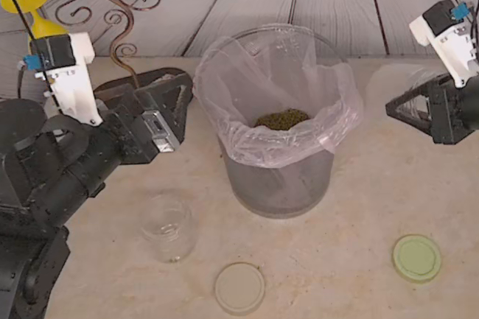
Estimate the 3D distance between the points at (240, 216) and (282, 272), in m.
0.13
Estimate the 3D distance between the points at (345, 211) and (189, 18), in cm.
52.3
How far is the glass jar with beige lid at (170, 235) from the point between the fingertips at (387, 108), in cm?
41.5
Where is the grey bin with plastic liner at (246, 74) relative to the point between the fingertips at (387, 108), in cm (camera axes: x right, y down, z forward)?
-19.2, -5.4, 26.4
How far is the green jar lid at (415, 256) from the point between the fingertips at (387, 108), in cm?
37.0
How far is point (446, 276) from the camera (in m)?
0.91
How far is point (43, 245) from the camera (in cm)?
44.5
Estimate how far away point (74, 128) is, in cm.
56.2
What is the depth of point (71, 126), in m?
0.57
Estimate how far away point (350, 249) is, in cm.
94.7
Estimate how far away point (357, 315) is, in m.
0.87
